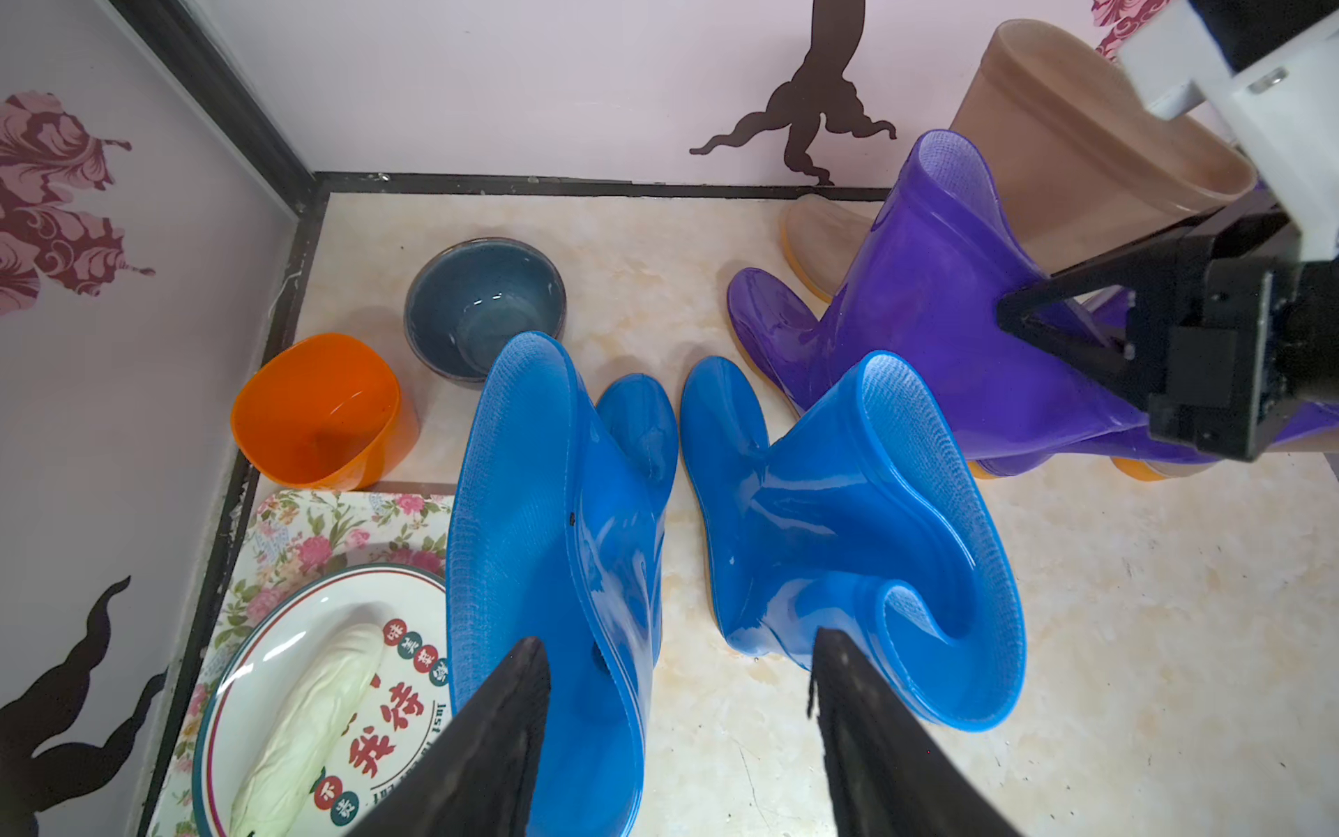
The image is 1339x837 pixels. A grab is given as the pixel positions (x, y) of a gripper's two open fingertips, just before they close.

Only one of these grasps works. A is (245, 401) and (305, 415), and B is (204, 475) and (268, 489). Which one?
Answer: A

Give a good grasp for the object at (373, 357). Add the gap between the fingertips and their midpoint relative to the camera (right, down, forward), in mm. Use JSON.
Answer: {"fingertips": [[248, 495], [328, 458]], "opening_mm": 60, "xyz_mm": [-308, 57, 373]}

